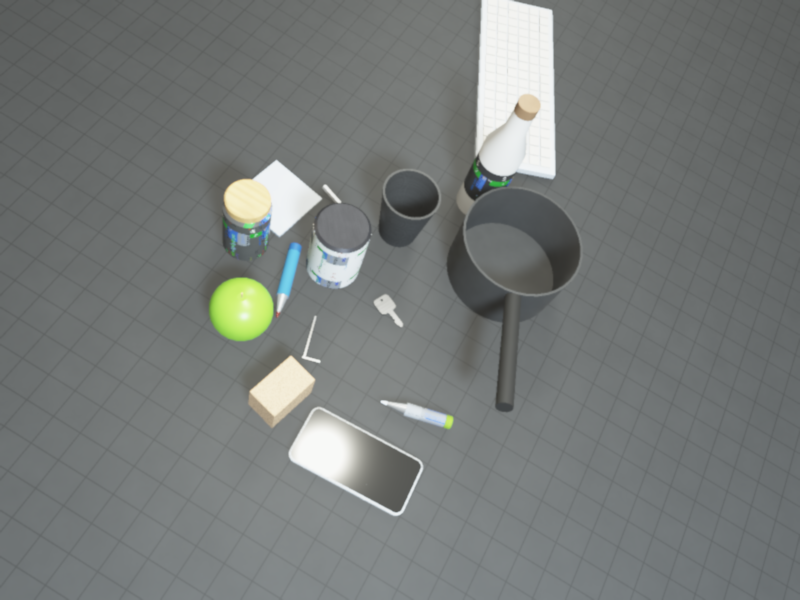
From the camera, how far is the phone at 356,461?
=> 93.5 cm
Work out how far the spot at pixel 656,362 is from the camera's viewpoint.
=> 109.6 cm
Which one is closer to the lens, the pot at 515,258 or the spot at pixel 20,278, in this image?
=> The spot at pixel 20,278
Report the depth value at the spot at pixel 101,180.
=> 103.4 cm
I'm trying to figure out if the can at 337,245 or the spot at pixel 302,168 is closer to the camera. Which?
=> The can at 337,245
